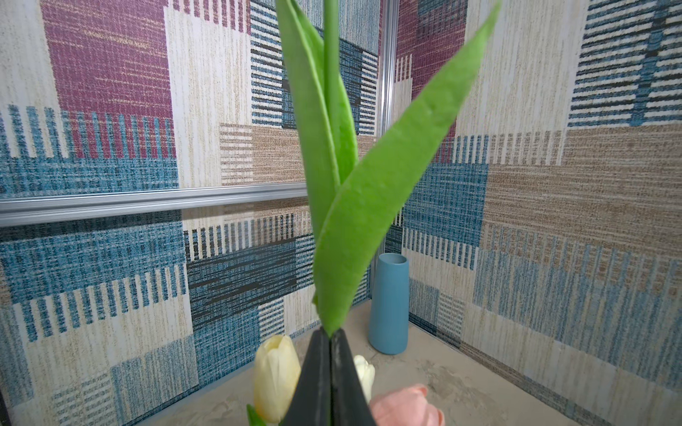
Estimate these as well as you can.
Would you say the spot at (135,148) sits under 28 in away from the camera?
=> Yes
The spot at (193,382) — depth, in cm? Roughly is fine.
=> I'd say 51 cm.
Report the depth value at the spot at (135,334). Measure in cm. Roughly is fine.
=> 43 cm, roughly.
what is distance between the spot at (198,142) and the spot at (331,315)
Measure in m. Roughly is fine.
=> Looks like 0.46 m.
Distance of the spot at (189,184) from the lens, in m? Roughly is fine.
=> Maybe 0.45 m.
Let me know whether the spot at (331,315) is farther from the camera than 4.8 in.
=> No
